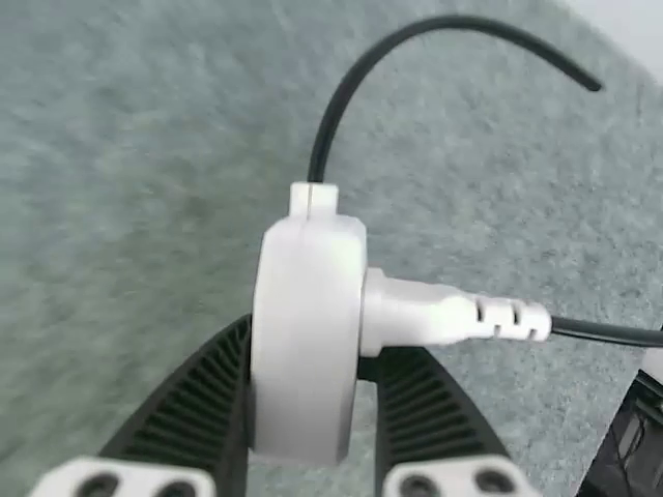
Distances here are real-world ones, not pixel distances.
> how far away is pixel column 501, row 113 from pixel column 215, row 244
It's about 17.6 centimetres.
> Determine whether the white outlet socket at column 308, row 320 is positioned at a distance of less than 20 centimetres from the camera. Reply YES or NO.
YES
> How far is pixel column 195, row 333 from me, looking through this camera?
About 21.2 centimetres.
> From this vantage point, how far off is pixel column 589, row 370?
About 24.1 centimetres from the camera.
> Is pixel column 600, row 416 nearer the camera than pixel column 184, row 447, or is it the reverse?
Pixel column 184, row 447 is nearer.
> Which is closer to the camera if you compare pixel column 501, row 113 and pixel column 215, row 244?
Pretty sure it's pixel column 215, row 244.
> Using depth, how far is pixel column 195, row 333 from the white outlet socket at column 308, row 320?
approx 12.5 centimetres
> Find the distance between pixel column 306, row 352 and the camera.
I'd say 10.4 centimetres.
